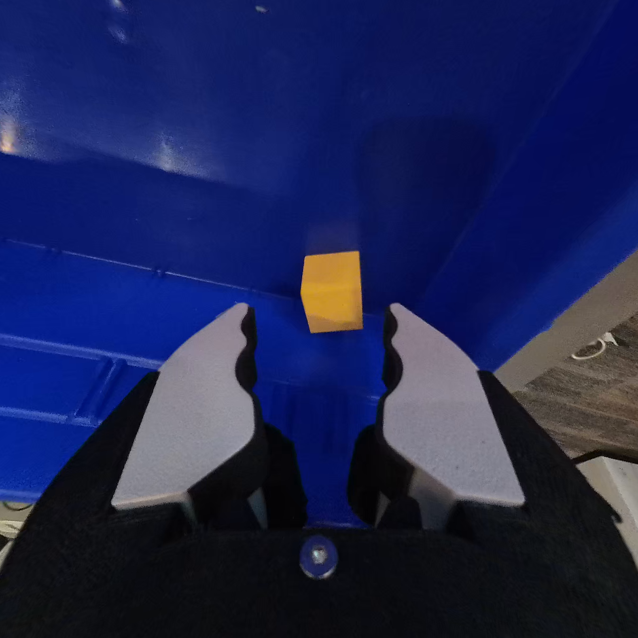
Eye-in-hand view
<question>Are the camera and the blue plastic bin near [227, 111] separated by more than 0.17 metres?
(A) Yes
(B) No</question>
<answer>B</answer>
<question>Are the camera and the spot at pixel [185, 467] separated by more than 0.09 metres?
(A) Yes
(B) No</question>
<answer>B</answer>
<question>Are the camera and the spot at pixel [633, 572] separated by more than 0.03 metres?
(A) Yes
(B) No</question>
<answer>A</answer>
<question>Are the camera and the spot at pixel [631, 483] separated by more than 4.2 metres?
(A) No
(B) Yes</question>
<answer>A</answer>
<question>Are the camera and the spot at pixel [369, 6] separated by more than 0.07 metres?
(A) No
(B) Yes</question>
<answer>B</answer>
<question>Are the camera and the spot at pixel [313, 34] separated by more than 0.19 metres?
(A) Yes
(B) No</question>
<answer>B</answer>
